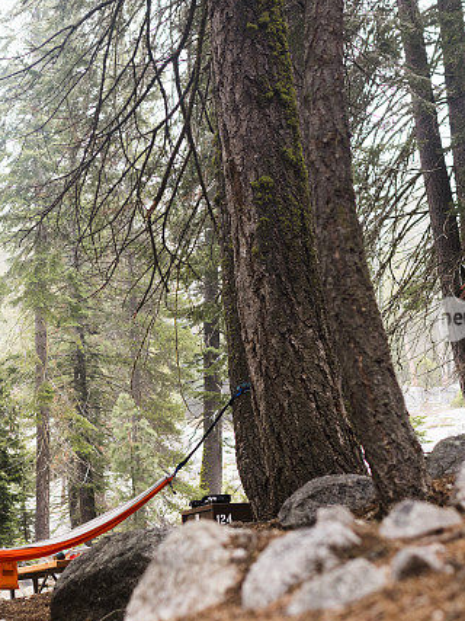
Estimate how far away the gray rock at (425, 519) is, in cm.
175.5
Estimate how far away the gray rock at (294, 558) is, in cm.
160.8
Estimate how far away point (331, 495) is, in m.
2.617
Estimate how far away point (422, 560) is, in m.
1.451
